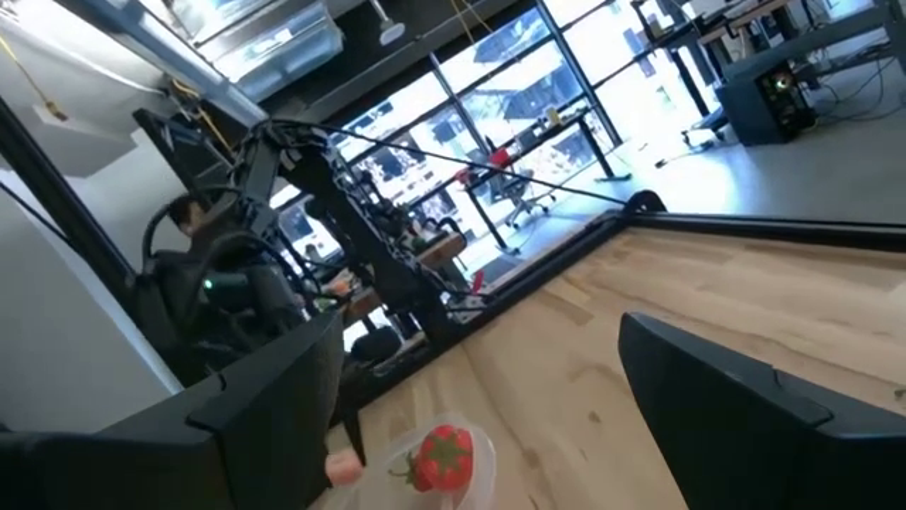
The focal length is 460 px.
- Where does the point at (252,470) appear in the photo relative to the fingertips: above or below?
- The point at (252,470) appears below the fingertips in the photo.
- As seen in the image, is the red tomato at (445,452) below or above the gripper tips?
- The red tomato at (445,452) appears below the gripper tips in the image.
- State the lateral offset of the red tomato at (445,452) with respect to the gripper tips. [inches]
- From here, 0.6 inches left.
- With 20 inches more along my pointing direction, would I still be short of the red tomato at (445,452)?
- No.
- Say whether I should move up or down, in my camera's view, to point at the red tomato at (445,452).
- Down, in its own frame.
